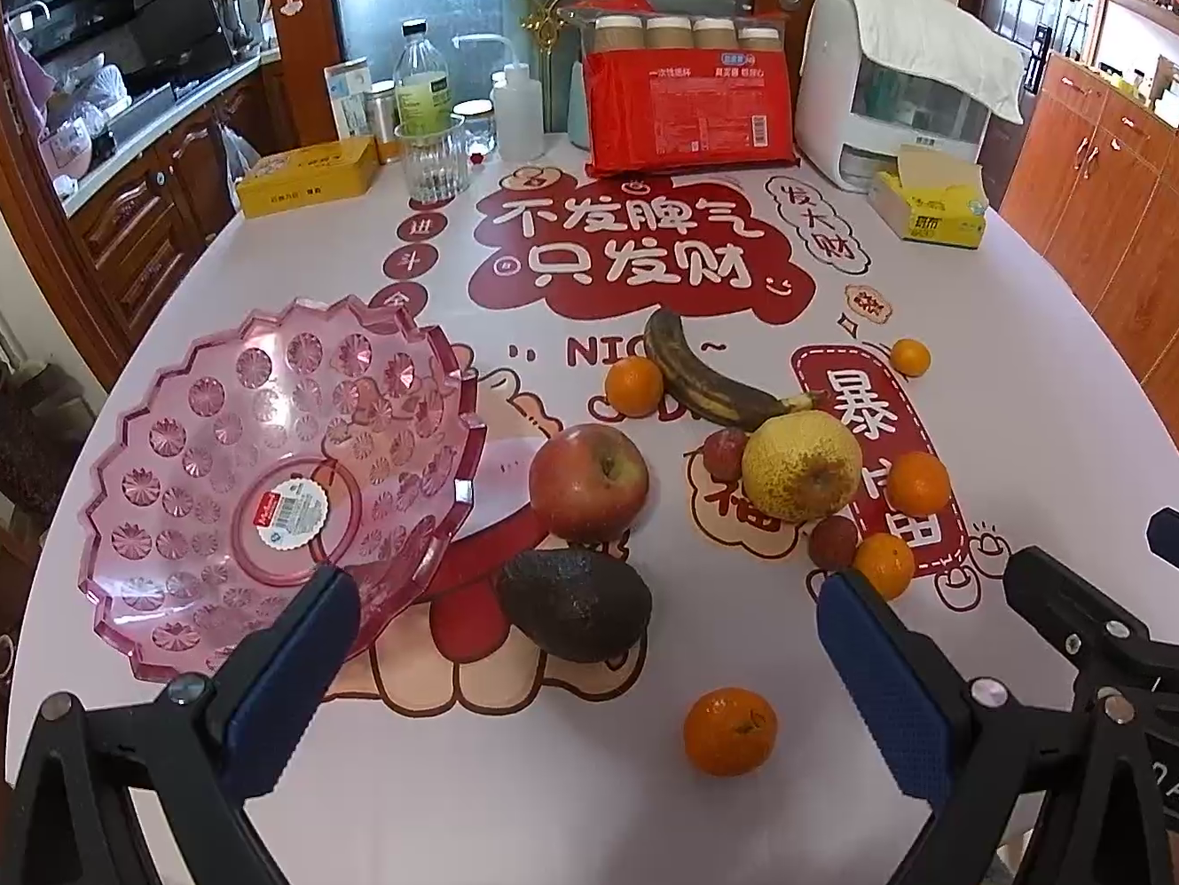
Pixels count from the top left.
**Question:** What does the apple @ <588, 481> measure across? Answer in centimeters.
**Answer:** approximately 6.7 centimeters

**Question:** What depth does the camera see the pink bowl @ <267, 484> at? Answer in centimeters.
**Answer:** approximately 33.1 centimeters

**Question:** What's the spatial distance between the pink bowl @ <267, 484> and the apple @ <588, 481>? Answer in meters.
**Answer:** approximately 0.227 meters

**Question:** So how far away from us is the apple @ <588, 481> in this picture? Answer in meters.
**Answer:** approximately 0.279 meters

